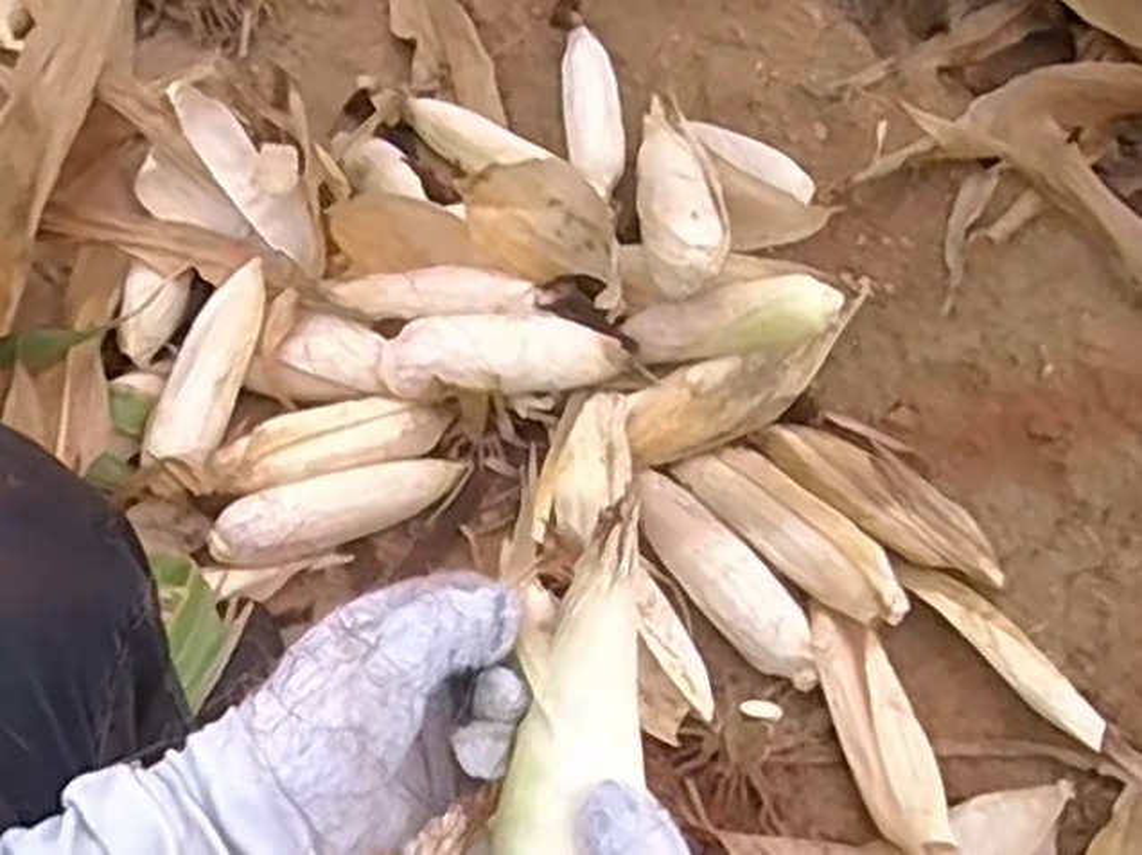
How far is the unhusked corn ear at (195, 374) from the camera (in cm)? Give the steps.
Edges: (257, 257), (171, 460)
Physical size ≈ 18.0 cm
Size in the image = √((257 − 171)² + (460 − 257)²) = 220 px
Focal length ≈ 1140 px
Depth = focal length × physical size / size in the image = 1140 × 18.0 / 220 = 93.3 cm
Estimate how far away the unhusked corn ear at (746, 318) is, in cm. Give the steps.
Edges: (624, 333), (844, 296)
Physical size ≈ 18.4 cm
Size in the image = √((844 − 624)² + (333 − 296)²) = 223 px
Depth = focal length × physical size / size in the image = 1140 × 18.4 / 223 = 94.1 cm
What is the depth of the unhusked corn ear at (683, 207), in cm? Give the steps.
Edges: (653, 93), (693, 294)
Physical size ≈ 18.0 cm
Size in the image = √((693 − 653)² + (294 − 93)²) = 205 px
Depth = focal length × physical size / size in the image = 1140 × 18.0 / 205 = 100.1 cm
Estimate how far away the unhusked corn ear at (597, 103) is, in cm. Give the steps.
Edges: (583, 25), (603, 199)
Physical size ≈ 16.7 cm
Size in the image = √((603 − 583)² + (199 − 25)²) = 175 px
Depth = focal length × physical size / size in the image = 1140 × 16.7 / 175 = 108.8 cm
